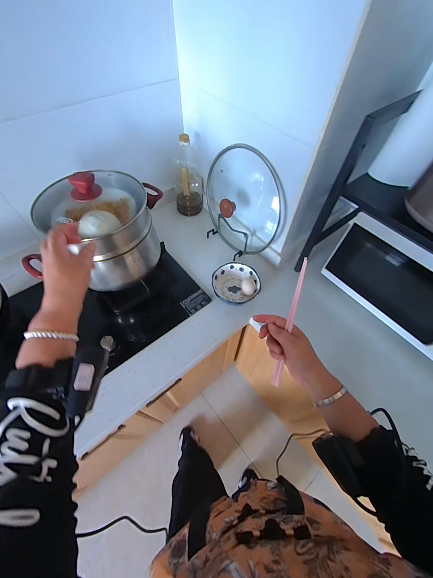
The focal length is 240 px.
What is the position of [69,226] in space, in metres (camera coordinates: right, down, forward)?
(-0.217, -0.092, 0.355)

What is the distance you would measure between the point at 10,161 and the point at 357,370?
116.4 centimetres

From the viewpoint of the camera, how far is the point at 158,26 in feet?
2.25

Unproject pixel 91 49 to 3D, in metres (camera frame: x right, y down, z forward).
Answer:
(-0.354, -0.679, 0.679)

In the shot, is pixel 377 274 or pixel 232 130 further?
pixel 232 130

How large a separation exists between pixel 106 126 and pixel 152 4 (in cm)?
33.6

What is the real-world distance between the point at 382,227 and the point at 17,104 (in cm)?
97.8

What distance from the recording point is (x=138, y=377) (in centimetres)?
62.6

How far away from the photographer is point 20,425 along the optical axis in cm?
22.9

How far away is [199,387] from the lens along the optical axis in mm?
1327

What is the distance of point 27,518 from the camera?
20.5 cm

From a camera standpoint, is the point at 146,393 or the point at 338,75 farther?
the point at 146,393

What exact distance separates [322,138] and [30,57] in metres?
0.77

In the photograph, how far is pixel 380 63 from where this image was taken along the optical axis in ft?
2.29

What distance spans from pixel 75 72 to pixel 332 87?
2.350ft

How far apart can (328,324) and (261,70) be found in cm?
71.7

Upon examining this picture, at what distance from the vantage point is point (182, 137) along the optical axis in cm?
76.1

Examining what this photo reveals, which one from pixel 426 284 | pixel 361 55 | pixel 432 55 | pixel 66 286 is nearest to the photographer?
pixel 66 286

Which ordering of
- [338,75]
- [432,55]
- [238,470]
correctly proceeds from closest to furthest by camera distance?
[338,75], [432,55], [238,470]

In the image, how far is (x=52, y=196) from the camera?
0.57 m

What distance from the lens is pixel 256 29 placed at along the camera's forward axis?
1.717 ft

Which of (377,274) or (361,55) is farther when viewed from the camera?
(361,55)

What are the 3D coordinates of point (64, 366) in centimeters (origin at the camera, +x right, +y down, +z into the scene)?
(-16.2, 8.3, 25.6)
